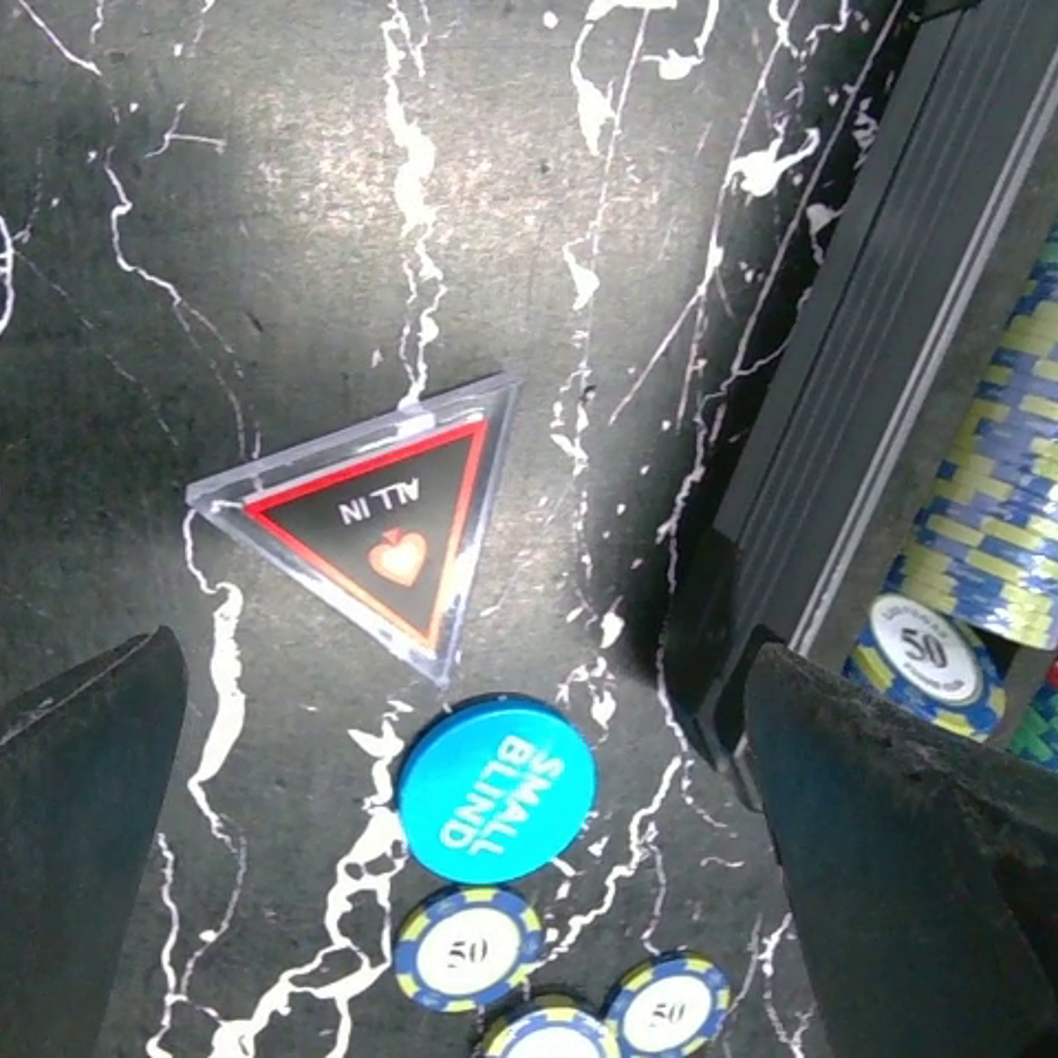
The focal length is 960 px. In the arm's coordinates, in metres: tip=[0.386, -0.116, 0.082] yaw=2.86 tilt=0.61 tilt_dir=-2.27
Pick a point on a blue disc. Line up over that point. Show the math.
Blue disc: at (499, 781)
Where the gripper would land: (386, 540)
Offset right in the image ≈ 0.027 m
Offset up in the image ≈ -0.066 m
Image right, in the arm's axes = (cos(yaw), sin(yaw)) = (cos(2.86), sin(2.86)) = (-0.961, 0.278)
Image up, in the arm's axes = (-sin(yaw), cos(yaw)) = (-0.278, -0.961)
Move = offset right · image right + offset up · image up = 0.027 · (-0.961, 0.278) + (-0.066) · (-0.278, -0.961) = (-0.008, 0.071) m
New position = tip + move = (0.386, -0.116) + (-0.008, 0.071) = (0.378, -0.045) m
Distance to move = √((-0.008)² + 0.071²) = 0.071 m
Lined up before moving (within 0.02 m)? 0.071 ≥ 0.02, so no
